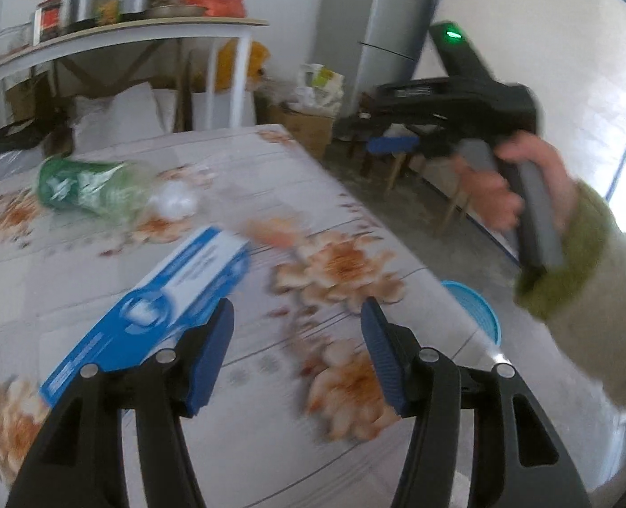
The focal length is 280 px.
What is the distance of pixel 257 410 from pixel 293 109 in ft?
4.877

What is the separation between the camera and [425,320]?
24.2 centimetres

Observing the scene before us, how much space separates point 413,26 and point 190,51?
61.02 inches

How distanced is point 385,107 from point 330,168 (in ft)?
4.616

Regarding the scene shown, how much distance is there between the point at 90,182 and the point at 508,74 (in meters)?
1.770

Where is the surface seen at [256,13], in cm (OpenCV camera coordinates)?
(-37.2, -168.4, 135.1)

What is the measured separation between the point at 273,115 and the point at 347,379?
1526mm

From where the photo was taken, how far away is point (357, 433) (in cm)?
15.6

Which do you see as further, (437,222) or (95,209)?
(437,222)

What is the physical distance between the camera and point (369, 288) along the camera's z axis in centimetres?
26.0

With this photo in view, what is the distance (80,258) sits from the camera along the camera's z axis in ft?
0.668

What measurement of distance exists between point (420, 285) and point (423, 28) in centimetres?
206.5

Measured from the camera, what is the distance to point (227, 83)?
133.5cm

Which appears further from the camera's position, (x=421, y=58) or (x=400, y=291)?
(x=421, y=58)

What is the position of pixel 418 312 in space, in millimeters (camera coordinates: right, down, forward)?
(101, 57, 248)

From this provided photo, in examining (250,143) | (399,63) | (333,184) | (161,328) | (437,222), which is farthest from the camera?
(399,63)

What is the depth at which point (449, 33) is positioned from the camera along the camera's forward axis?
0.149m

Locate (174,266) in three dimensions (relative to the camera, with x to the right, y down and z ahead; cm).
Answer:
(-10.3, 1.1, 18.7)

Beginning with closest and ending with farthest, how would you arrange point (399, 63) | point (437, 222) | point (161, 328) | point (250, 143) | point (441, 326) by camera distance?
point (161, 328) → point (441, 326) → point (250, 143) → point (437, 222) → point (399, 63)

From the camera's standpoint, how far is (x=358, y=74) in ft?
4.808

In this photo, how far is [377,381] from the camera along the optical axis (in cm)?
18.9

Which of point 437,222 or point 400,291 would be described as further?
point 437,222

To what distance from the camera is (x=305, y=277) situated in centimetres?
25.6
